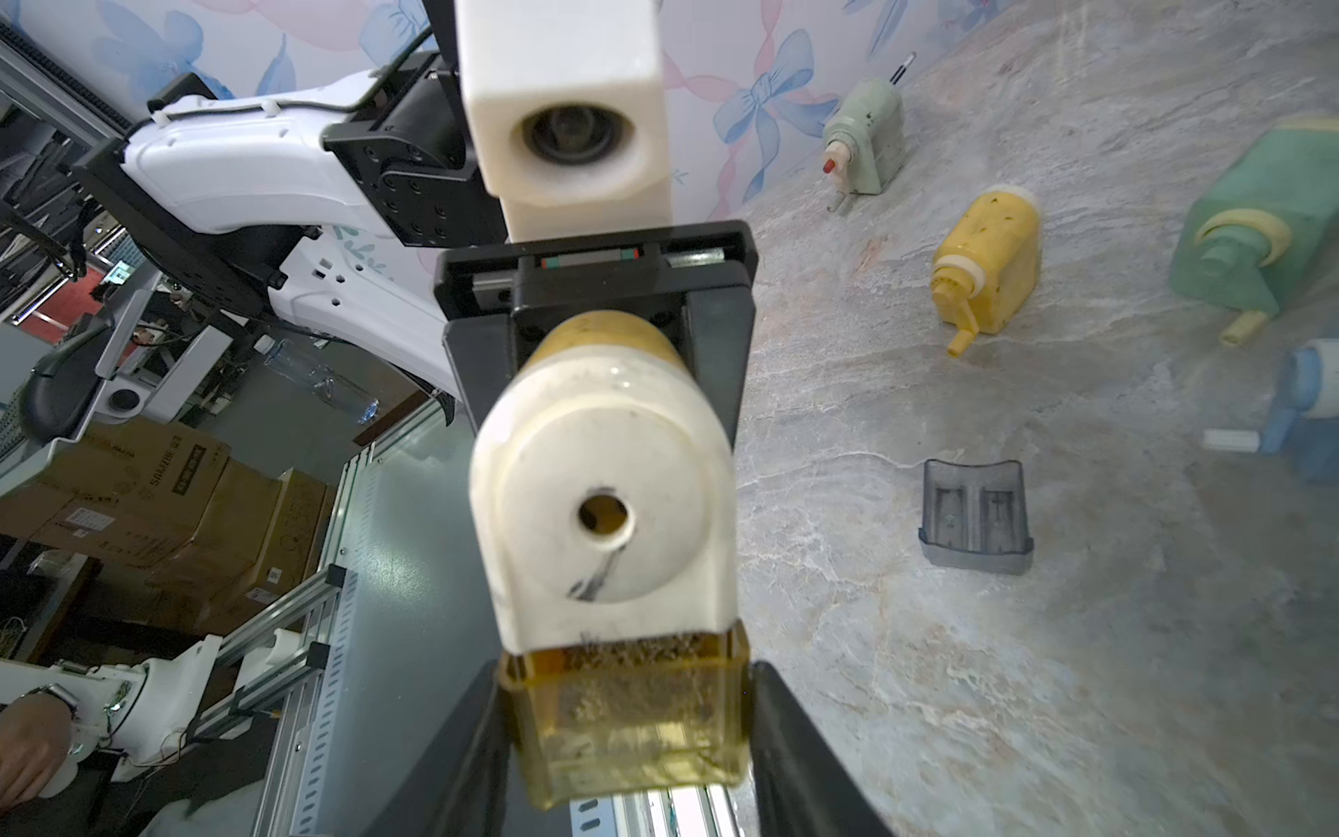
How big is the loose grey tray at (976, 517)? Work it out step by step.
True size: about 6.9 cm
Opposite edges: (975, 568), (977, 465)
Size in pixels = sqrt((977 - 975)^2 + (568 - 465)^2) = 103 px
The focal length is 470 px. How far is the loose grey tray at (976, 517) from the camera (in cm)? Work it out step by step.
Depth = focal length * true size / size in pixels = 470 * 6.9 / 103 = 31.5 cm
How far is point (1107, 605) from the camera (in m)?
0.268
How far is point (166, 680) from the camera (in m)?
0.689
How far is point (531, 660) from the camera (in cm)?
8.4
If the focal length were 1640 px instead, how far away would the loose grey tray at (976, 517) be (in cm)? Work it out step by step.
Depth = focal length * true size / size in pixels = 1640 * 6.9 / 103 = 109.9 cm
